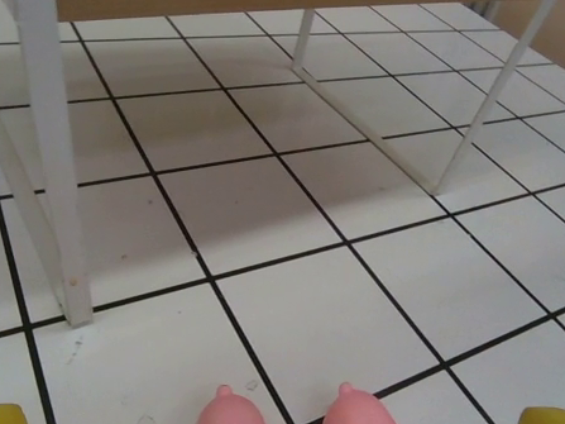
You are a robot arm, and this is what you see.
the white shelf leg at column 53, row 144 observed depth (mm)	177
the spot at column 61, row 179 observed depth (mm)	187
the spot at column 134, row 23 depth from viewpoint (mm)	515
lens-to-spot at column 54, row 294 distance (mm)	257
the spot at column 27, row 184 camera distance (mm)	312
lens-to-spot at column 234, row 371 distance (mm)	247
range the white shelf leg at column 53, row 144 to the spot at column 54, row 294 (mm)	111
